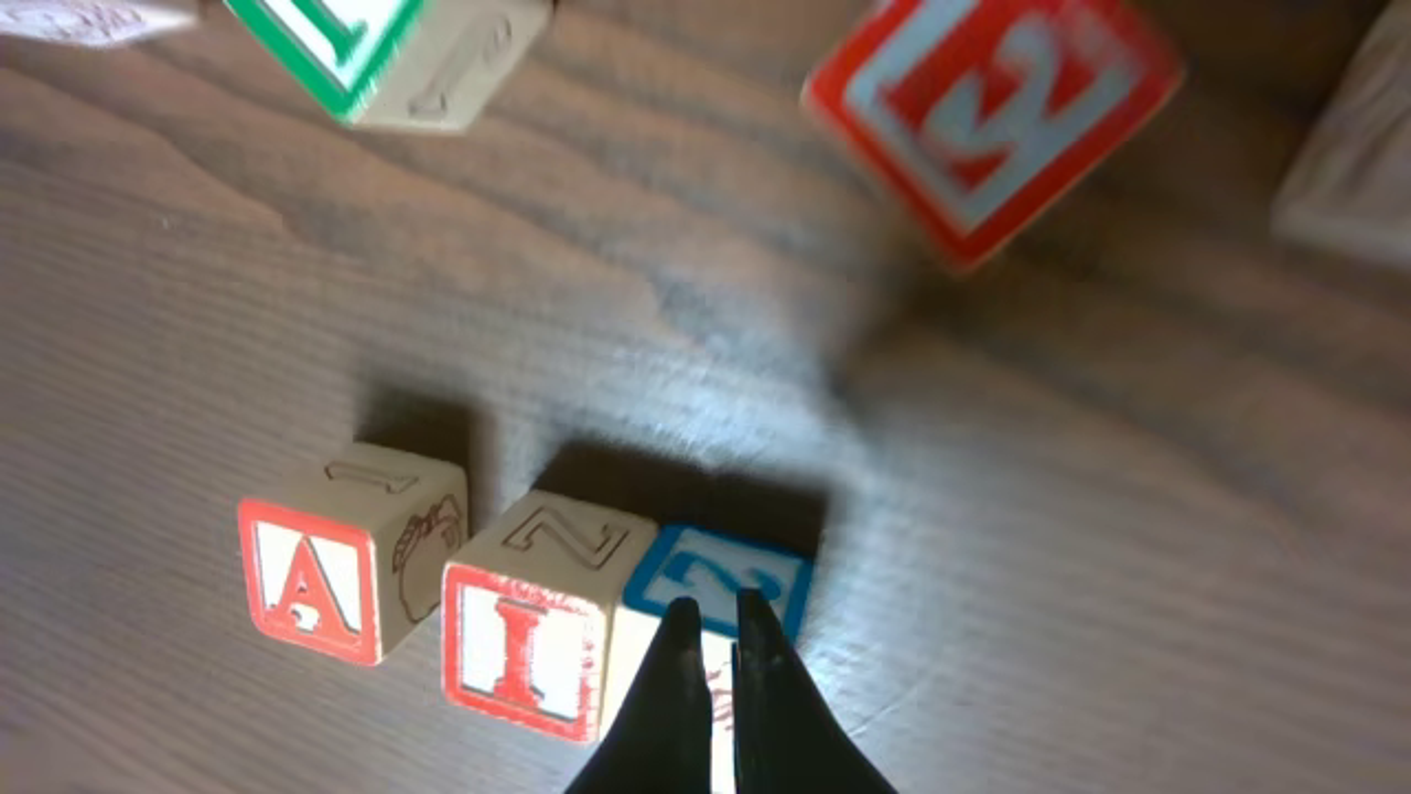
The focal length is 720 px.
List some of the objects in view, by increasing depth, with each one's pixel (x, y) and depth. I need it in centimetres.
- wooden alphabet block: [977, 117], 8.0 cm
- wooden alphabet block: [1348, 190], 8.5 cm
- wooden alphabet block: [424, 65], 10.3 cm
- wooden alphabet block: [532, 598], 11.7 cm
- wooden alphabet block: [345, 556], 12.6 cm
- wooden alphabet block: [708, 567], 12.7 cm

